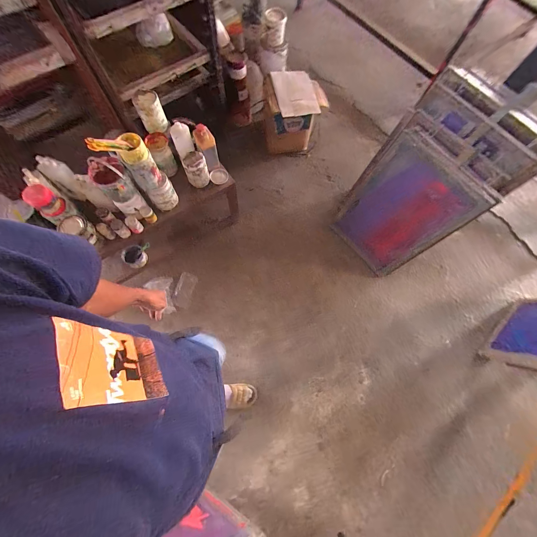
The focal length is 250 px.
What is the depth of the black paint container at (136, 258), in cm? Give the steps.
Endpoints: (121, 257), (148, 257)
True size: about 14.5 cm
Apparent size = 148 - 121 = 27 px
Depth = focal length * true size / apparent size = 250 * 14.5 / 27 = 134.3 cm
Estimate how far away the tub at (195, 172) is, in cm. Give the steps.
Endpoints: (190, 152), (203, 188)
True size: about 18.1 cm
Apparent size = sqrt((203 - 190)^2 + (188 - 152)^2) = 38 px
Depth = focal length * true size / apparent size = 250 * 18.1 / 38 = 119.1 cm
